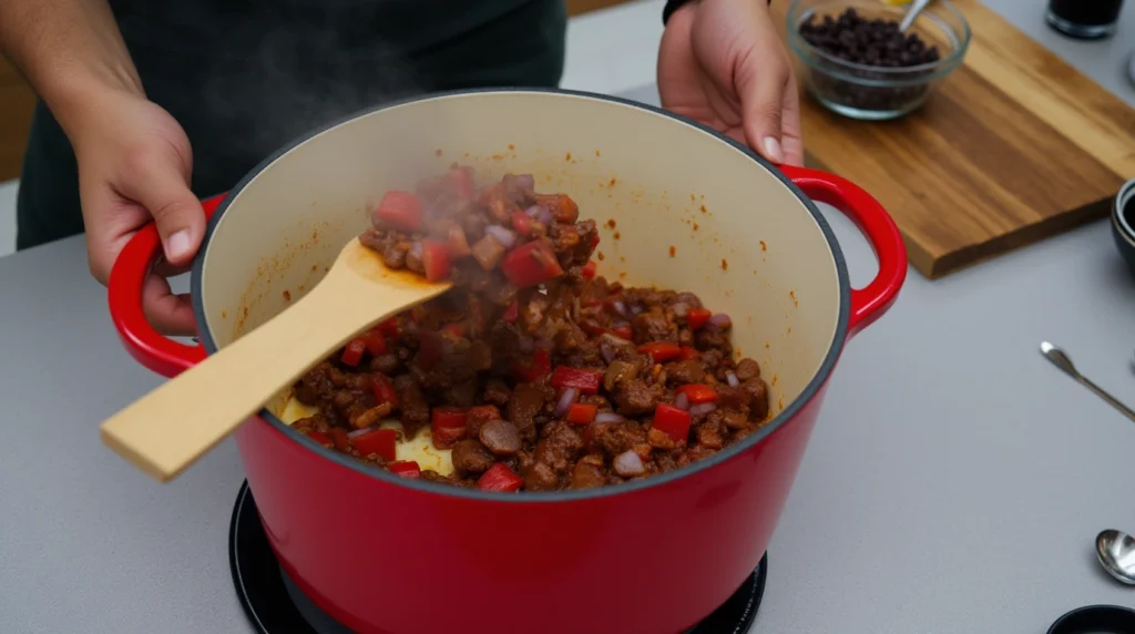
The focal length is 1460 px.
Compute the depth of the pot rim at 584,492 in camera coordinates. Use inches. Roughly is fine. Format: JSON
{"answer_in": 22}
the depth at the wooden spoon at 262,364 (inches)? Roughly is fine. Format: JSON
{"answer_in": 23}
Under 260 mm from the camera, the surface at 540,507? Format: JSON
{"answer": false}
